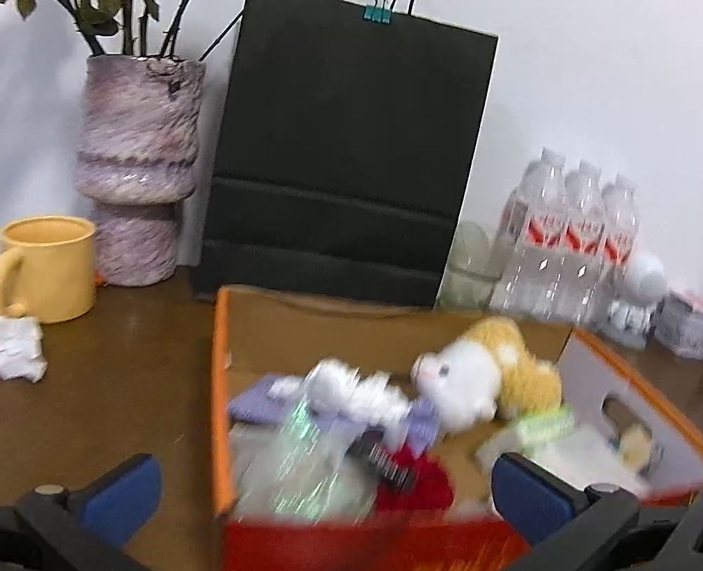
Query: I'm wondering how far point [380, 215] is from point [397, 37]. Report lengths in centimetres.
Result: around 18.6 cm
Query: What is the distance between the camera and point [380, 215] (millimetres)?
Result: around 532 mm
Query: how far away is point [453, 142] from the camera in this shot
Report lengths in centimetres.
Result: around 51.2 cm
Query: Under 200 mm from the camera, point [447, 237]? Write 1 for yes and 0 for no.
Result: 0
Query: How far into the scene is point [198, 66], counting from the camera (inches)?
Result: around 18.9 in
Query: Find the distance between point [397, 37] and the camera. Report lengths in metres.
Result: around 0.479 m
